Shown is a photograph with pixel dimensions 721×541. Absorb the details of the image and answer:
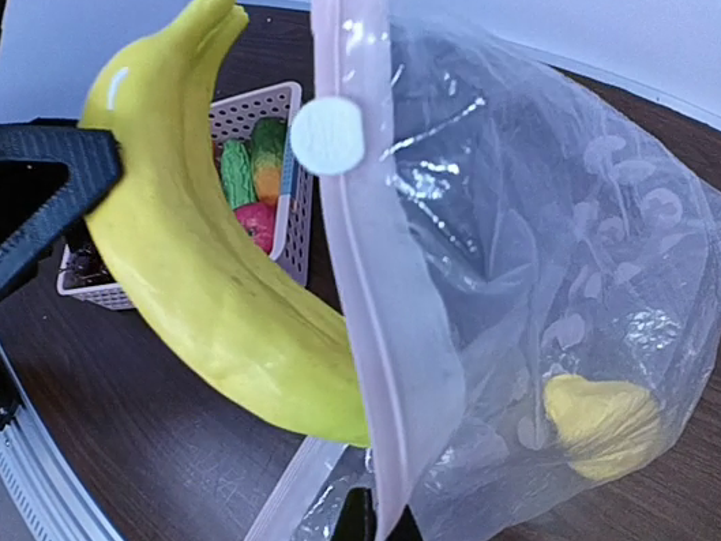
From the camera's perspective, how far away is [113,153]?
0.373 feet

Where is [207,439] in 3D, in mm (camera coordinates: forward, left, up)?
(416, 149, -165)

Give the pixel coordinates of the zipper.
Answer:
(389, 331)

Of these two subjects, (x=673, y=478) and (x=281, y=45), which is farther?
(x=281, y=45)

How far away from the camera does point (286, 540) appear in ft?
1.18

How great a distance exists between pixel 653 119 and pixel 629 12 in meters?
0.12

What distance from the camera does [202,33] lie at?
0.14 metres

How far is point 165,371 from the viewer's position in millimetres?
460

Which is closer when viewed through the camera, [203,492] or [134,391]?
[203,492]

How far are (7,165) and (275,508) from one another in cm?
36.2

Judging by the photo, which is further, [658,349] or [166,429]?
[166,429]

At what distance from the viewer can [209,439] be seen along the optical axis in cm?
41.5

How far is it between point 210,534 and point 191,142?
0.39 metres

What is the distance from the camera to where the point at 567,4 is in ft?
1.32

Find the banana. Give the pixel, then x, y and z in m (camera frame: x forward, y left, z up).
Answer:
(206, 275), at (0.116, 0.040, -0.002)

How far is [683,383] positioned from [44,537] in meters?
0.72

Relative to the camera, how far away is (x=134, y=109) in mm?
122

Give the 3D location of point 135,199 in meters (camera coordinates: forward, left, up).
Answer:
(0.117, 0.062, 0.019)

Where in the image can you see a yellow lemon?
(601, 427)

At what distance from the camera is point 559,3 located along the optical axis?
1.341 feet
